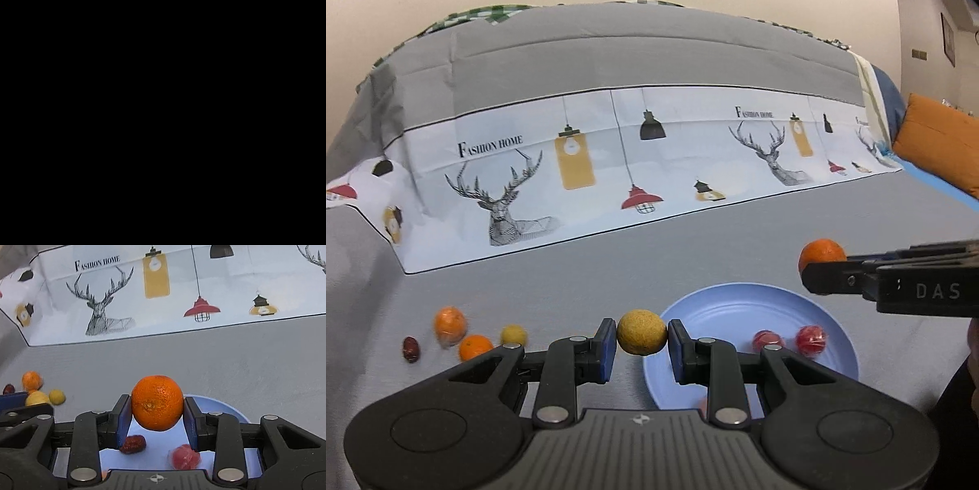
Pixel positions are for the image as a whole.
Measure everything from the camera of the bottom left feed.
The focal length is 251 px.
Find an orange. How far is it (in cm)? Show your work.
Position in the image: (157, 403)
Endpoints: (157, 375), (157, 431)
Size in the image = 431 − 375 = 56 px
Real size ≈ 3.2 cm
Distance = focal length × real size ÷ size in the image = 251 × 3.2 ÷ 56 = 14.3 cm
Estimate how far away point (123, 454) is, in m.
0.274
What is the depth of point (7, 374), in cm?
48.2
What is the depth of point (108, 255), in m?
0.617
